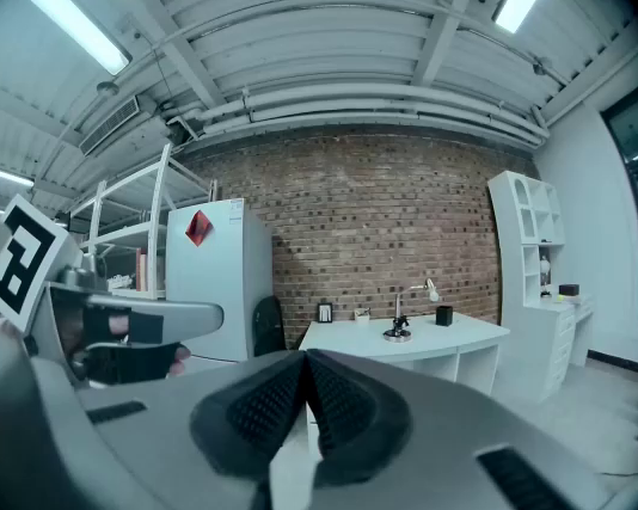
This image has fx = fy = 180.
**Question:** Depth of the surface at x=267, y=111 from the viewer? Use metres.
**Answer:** The surface at x=267, y=111 sits about 1.318 m away.

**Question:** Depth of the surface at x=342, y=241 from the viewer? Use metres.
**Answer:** The surface at x=342, y=241 sits about 1.443 m away.

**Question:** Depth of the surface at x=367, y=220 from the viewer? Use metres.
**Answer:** The surface at x=367, y=220 sits about 1.453 m away.

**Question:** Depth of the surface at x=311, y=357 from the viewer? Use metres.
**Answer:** The surface at x=311, y=357 sits about 0.097 m away.

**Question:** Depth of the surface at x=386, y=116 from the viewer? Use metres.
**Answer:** The surface at x=386, y=116 sits about 1.401 m away.

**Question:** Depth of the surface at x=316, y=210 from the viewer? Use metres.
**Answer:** The surface at x=316, y=210 sits about 1.478 m away.

